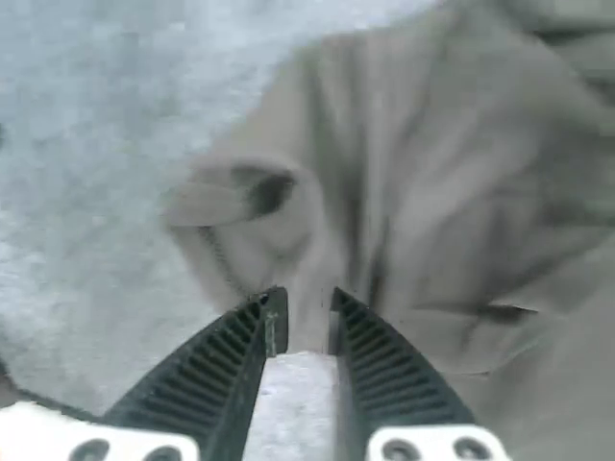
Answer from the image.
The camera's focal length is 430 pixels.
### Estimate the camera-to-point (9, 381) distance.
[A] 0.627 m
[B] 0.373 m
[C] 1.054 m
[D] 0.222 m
[D]

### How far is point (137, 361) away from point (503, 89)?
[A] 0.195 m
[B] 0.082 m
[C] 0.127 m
[A]

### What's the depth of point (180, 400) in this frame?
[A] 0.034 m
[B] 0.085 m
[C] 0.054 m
[B]

